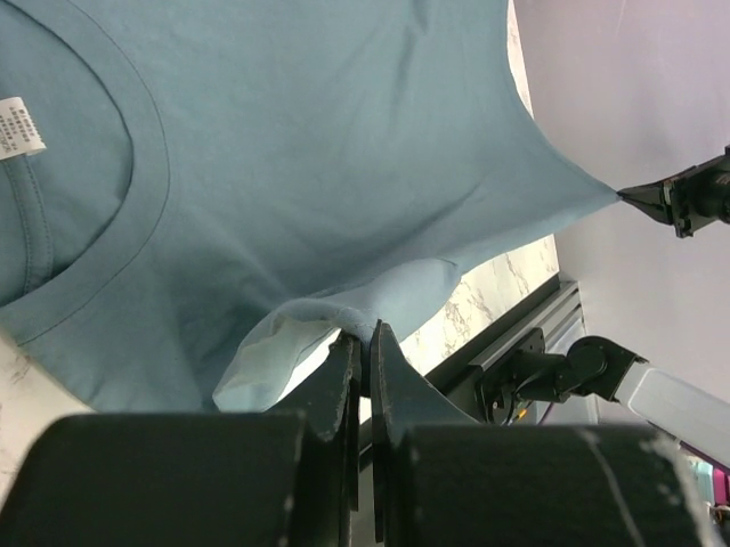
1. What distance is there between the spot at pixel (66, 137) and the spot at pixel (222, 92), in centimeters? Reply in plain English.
distance from the spot at pixel (66, 137) to the spot at pixel (222, 92) is roughly 10.8 cm
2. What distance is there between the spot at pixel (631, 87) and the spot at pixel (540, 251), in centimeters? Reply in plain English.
distance from the spot at pixel (631, 87) to the spot at pixel (540, 251) is roughly 28.8 cm
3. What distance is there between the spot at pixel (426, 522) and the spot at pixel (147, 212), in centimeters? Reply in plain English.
distance from the spot at pixel (426, 522) to the spot at pixel (147, 212) is roughly 28.2 cm
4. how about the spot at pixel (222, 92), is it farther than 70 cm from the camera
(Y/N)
N
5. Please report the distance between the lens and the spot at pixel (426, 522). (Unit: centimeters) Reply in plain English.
Looking through the camera, the spot at pixel (426, 522) is about 2.9 cm away.
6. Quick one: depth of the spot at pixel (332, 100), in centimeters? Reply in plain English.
The camera sees the spot at pixel (332, 100) at a depth of 38.9 cm.
